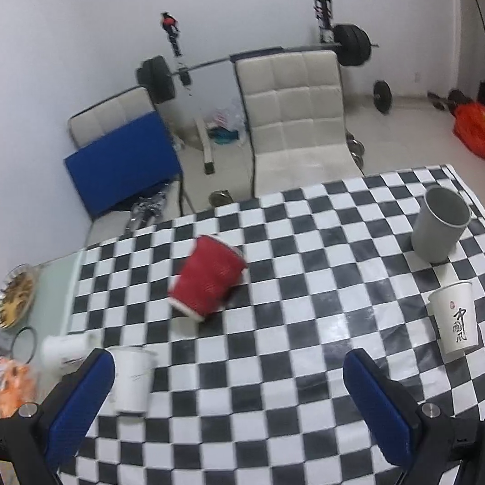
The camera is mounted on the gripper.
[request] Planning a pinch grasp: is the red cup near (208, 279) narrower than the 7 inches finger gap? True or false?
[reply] True.
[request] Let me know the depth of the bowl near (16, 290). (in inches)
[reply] It's roughly 23.2 inches from the lens.
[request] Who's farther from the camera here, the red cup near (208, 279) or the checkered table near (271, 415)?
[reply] The red cup is more distant.
